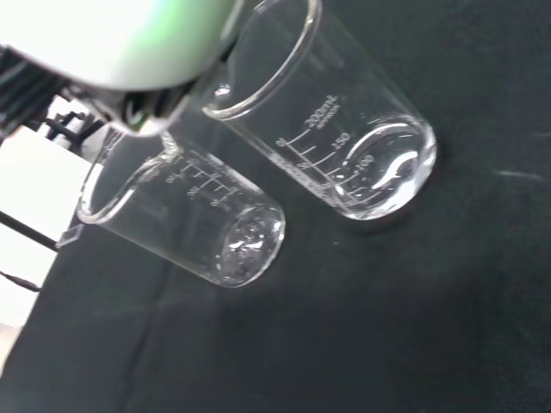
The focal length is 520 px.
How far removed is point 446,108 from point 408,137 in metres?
0.037

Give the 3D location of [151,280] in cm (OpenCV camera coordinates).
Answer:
(-9.2, 5.4, 38.7)

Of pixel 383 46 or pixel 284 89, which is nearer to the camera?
pixel 284 89

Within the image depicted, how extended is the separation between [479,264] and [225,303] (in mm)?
154

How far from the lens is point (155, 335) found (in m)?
0.347

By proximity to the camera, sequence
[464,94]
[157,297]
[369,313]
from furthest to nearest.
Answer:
1. [157,297]
2. [464,94]
3. [369,313]

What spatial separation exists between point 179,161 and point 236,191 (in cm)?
5.4

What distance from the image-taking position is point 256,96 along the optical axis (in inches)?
7.81

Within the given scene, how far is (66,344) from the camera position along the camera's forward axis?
1.424 feet

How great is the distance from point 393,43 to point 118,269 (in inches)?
10.94

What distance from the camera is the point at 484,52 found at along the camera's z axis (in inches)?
10.32

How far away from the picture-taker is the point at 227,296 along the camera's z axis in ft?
1.024

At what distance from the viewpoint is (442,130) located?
256 mm

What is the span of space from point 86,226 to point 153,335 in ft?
0.753

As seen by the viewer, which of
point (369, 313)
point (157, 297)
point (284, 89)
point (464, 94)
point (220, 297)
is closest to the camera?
point (284, 89)

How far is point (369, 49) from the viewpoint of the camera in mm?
334

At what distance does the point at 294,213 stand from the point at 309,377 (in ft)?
0.327

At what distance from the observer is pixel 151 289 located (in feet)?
1.248

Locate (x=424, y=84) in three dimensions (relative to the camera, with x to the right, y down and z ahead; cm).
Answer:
(7.8, -6.6, 28.1)

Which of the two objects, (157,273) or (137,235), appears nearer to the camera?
(137,235)

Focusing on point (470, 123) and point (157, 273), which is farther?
point (157, 273)

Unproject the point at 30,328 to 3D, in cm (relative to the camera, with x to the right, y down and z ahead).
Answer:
(-23.6, 11.6, 50.8)

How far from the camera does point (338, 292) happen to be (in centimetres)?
25.2
